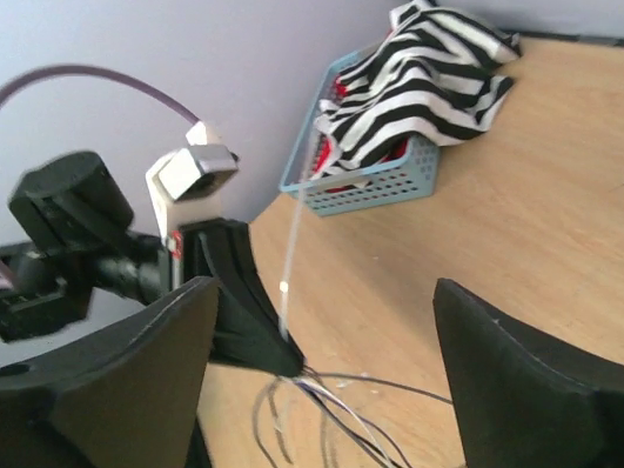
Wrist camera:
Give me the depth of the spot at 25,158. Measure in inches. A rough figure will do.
28 in
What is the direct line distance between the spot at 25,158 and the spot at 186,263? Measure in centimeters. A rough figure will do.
53 cm
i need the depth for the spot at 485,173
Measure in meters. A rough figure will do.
0.55 m
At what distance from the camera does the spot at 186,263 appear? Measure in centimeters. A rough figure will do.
33 cm
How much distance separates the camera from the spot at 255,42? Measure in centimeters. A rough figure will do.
76 cm
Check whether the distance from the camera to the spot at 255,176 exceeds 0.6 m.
Yes
